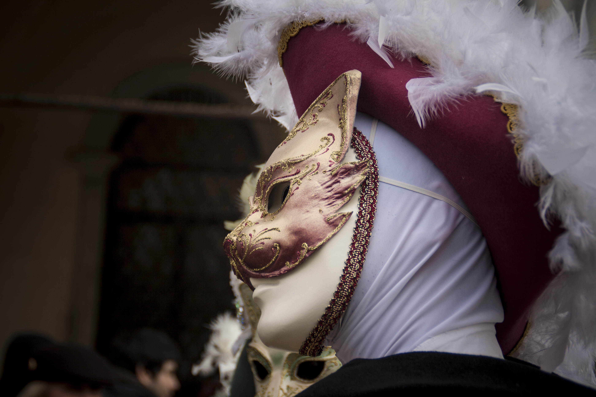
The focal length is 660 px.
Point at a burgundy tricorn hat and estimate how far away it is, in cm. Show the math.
Location: (450, 150)
Endpoints: (316, 26), (552, 276)
Span in pixels = √((552 - 316)² + (276 - 26)²) = 344 px
True span ≈ 33.5 cm
Distance from the camera = focal length · true span / span in pixels = 660 · 33.5 / 344 = 64.3 cm
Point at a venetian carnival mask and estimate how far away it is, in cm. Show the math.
Location: (309, 222)
Endpoints: (281, 349), (345, 72)
Span in pixels = √((345 - 281)² + (349 - 72)²) = 284 px
True span ≈ 28.4 cm
Distance from the camera = focal length · true span / span in pixels = 660 · 28.4 / 284 = 66.0 cm
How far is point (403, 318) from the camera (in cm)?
65.8
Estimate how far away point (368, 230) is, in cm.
65.6
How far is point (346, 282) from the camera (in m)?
0.646
